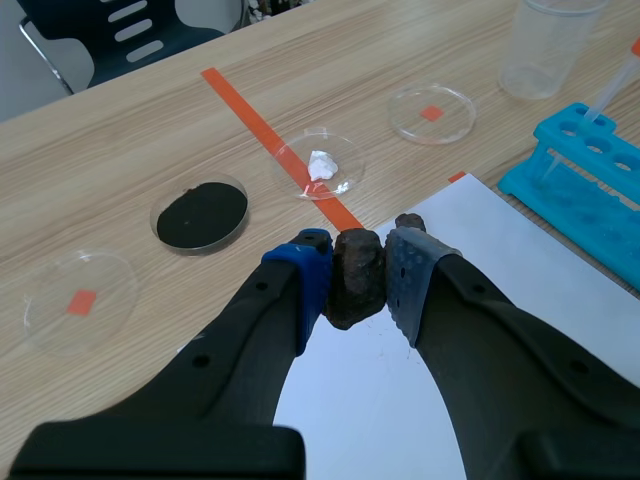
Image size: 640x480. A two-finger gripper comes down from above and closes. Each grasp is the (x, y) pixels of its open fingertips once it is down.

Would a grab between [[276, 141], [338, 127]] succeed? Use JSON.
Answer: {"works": false, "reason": "misses"}

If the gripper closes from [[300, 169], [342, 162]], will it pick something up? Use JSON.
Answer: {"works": true}

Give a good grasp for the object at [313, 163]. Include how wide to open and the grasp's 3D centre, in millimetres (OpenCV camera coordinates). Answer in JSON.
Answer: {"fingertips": [[297, 170], [347, 166]], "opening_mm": 48, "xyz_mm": [-1, -75, 371]}

